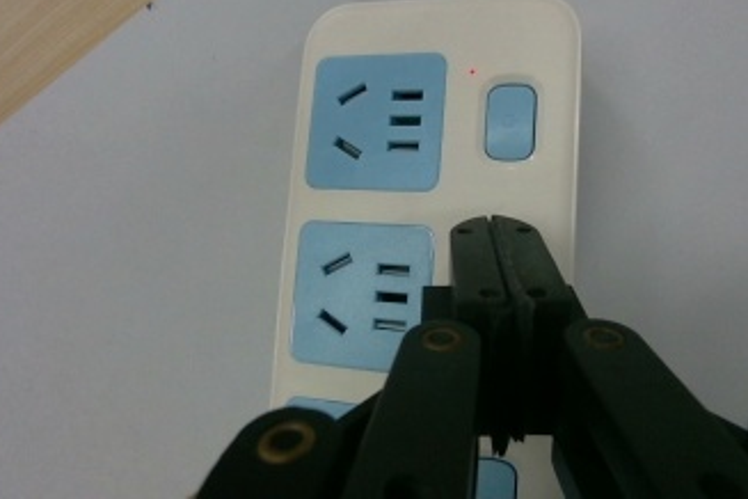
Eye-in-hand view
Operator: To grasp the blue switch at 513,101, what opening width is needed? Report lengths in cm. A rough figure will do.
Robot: 1
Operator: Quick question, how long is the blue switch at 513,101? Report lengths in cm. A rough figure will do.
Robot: 2
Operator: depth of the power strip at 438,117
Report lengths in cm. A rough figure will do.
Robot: 12
